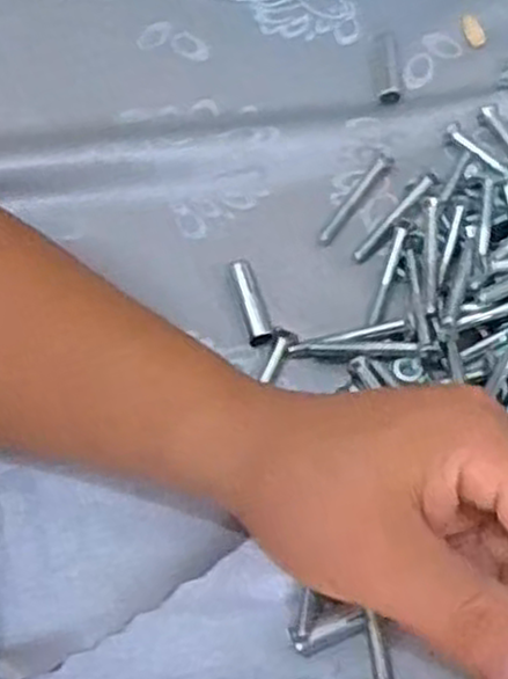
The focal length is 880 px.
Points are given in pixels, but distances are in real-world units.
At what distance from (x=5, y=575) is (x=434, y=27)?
0.342m

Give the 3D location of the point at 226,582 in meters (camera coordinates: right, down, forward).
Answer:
(-0.011, 0.093, 0.344)

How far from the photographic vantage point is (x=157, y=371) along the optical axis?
30.3 cm

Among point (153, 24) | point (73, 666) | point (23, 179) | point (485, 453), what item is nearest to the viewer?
point (485, 453)

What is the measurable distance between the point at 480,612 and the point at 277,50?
1.039ft

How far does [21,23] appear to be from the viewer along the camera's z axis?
47.5 cm

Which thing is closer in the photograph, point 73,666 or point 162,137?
point 73,666

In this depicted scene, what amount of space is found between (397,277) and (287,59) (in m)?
0.140

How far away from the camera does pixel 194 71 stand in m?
0.457

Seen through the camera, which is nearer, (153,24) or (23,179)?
(23,179)

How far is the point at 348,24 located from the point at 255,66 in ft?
0.187

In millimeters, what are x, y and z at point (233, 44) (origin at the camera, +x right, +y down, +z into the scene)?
(-11, -158, 465)

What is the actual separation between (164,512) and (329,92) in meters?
0.225

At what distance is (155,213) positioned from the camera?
41.6 cm

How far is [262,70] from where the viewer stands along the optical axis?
454 millimetres

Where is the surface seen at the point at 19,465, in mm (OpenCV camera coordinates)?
(-99, 52, 370)

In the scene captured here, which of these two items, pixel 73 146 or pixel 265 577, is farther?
pixel 73 146

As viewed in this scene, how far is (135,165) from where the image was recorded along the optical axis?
425mm

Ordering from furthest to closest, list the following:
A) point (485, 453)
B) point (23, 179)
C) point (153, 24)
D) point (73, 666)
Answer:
point (153, 24)
point (23, 179)
point (73, 666)
point (485, 453)

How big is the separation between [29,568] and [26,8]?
0.995 feet

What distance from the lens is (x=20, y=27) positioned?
47.5cm

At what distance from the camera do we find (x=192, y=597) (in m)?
0.344

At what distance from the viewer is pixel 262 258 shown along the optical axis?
408 millimetres
